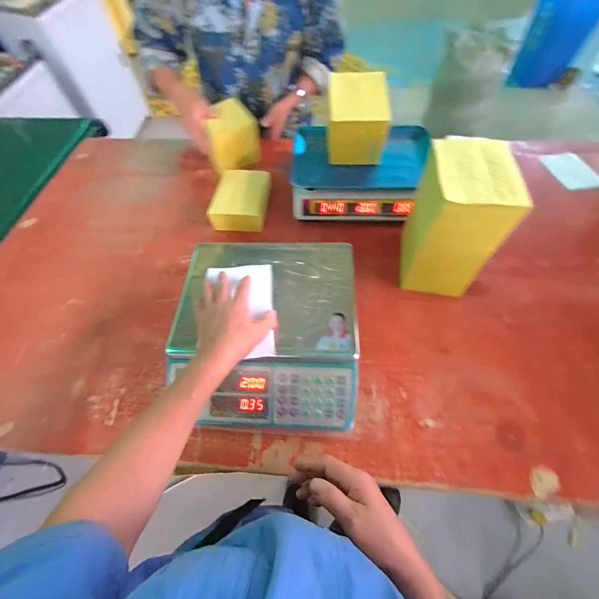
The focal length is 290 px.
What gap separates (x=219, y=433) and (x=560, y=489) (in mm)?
518

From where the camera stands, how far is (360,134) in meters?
0.606

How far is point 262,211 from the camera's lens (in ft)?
2.343

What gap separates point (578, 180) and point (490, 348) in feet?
1.849

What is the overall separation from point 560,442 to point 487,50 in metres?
2.022

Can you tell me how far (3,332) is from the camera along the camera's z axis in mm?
607

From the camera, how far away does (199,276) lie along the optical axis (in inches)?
20.77

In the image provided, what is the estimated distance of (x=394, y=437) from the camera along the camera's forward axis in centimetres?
45.9

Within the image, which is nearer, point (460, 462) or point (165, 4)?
point (460, 462)

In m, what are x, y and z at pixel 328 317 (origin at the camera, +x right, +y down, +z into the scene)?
(0.046, 0.029, 0.462)

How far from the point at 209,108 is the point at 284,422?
79.7 cm

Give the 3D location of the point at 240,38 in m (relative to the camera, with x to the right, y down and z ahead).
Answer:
(-0.160, -0.710, 0.789)

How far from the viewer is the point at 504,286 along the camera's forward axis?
1.922ft

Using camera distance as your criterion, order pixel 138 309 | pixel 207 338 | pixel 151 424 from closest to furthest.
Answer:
1. pixel 151 424
2. pixel 207 338
3. pixel 138 309

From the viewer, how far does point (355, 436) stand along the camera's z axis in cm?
46.4

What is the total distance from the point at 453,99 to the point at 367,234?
1.804 m

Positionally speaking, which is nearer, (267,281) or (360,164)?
(267,281)

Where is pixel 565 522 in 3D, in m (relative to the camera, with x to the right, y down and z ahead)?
(0.978, 0.818, 1.066)

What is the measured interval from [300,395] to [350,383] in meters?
0.078

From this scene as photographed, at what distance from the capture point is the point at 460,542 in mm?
1120

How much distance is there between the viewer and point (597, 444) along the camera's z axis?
1.426ft

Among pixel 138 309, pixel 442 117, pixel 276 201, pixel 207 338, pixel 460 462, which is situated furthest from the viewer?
pixel 442 117

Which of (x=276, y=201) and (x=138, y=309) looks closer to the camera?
(x=138, y=309)
